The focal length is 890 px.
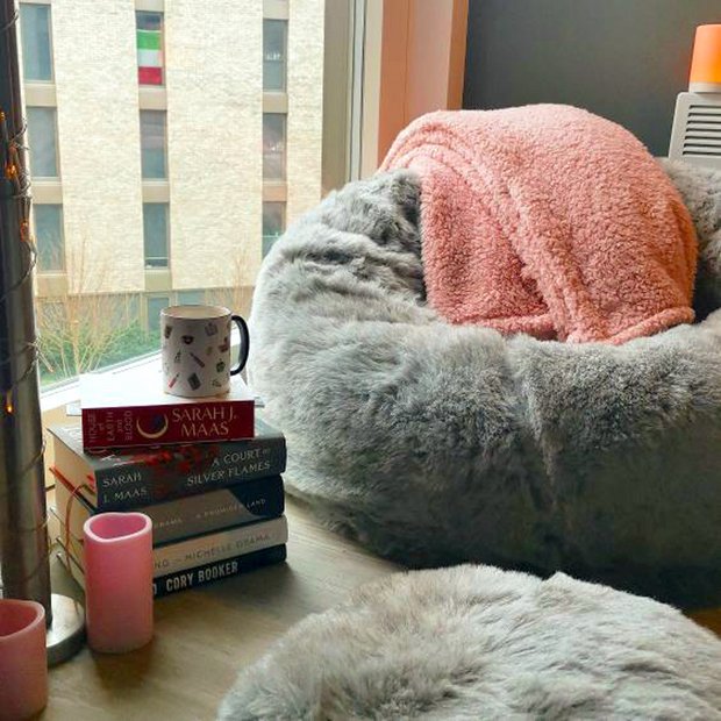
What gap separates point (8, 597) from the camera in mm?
827

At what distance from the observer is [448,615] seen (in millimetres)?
761

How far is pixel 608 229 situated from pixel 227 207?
29.2 inches

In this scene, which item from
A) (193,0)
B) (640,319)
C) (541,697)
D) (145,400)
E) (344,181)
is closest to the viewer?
(541,697)

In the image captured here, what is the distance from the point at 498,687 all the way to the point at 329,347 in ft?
1.72

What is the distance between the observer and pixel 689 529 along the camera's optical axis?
0.98 m

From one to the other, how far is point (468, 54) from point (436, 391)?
1.35 metres

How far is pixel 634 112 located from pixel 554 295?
3.18ft

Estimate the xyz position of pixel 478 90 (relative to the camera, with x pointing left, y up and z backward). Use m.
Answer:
(-0.28, 0.65, -2.12)

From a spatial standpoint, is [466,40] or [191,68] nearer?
[191,68]

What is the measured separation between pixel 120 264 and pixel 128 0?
43 centimetres

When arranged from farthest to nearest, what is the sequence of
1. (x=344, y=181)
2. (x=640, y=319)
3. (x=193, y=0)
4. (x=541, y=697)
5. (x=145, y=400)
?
(x=344, y=181), (x=193, y=0), (x=640, y=319), (x=145, y=400), (x=541, y=697)

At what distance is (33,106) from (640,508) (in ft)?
3.39

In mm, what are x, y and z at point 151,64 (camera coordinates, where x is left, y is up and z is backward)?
(360, 511, -1527)

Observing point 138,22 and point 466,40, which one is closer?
point 138,22

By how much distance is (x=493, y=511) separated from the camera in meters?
0.99

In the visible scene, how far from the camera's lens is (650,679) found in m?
0.67

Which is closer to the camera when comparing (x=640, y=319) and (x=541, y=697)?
(x=541, y=697)

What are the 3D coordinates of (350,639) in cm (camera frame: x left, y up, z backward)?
(1, -23, -73)

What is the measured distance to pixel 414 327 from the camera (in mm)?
1124

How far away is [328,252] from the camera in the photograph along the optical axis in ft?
4.30

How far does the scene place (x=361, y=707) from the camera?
659mm

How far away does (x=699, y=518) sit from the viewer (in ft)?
3.20
